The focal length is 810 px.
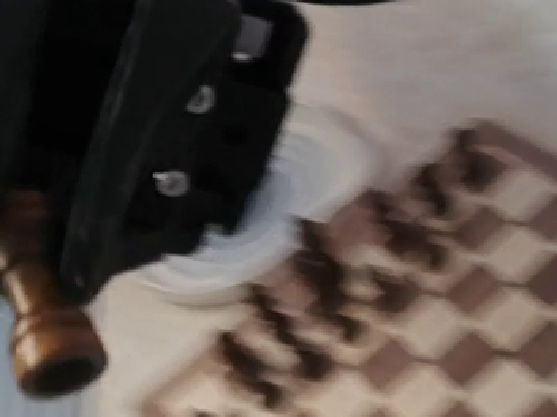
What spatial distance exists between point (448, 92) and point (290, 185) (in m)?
0.13

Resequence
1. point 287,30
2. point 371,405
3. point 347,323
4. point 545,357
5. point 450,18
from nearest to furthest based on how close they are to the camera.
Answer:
point 287,30 → point 545,357 → point 371,405 → point 347,323 → point 450,18

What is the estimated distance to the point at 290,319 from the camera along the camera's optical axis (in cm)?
46.6

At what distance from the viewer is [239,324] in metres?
0.51

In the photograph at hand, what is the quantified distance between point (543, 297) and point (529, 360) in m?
0.04

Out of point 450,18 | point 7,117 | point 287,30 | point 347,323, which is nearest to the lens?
point 7,117

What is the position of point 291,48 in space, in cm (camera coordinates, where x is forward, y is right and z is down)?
(19.7, 0.4, -3.9)

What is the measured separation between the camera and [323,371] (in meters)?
0.43

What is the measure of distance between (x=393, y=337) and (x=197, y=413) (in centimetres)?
11.9

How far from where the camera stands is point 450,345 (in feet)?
1.34

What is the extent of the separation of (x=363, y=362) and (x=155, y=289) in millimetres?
191

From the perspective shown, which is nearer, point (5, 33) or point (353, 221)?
point (5, 33)

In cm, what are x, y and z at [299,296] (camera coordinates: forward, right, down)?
(47.7, 1.3, 5.2)

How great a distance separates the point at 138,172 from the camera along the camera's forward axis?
13.1cm

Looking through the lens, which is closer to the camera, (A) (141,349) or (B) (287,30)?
(B) (287,30)

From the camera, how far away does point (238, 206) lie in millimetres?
205

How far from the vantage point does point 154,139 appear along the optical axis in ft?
0.45

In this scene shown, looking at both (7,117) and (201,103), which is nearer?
(7,117)

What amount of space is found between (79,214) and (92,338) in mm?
20

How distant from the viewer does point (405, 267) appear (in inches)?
17.95

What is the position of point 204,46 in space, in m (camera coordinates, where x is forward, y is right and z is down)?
(0.156, -0.014, -0.032)

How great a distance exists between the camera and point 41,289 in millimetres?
113

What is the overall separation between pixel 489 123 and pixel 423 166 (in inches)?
2.03
